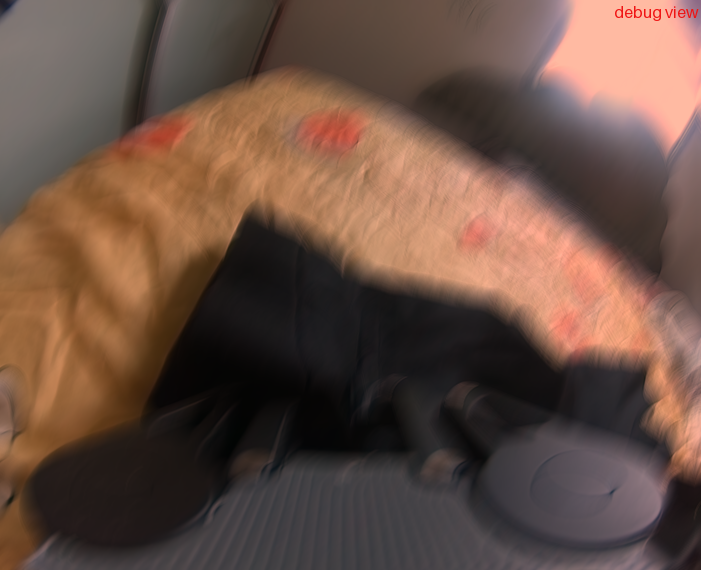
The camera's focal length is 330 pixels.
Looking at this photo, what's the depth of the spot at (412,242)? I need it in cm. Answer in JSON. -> {"answer_cm": 33.7}
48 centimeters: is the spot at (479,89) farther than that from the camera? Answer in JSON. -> {"answer": true}
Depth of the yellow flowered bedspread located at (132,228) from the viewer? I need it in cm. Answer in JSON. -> {"answer_cm": 18.7}
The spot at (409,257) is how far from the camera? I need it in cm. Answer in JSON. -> {"answer_cm": 31.8}
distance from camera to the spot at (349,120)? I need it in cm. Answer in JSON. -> {"answer_cm": 51.7}
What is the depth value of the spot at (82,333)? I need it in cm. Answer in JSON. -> {"answer_cm": 13.0}
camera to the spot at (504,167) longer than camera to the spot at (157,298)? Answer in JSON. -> {"answer": true}
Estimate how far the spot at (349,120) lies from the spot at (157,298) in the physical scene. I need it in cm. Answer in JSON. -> {"answer_cm": 47.6}
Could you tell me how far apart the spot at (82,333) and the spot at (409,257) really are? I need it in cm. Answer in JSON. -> {"answer_cm": 28.1}
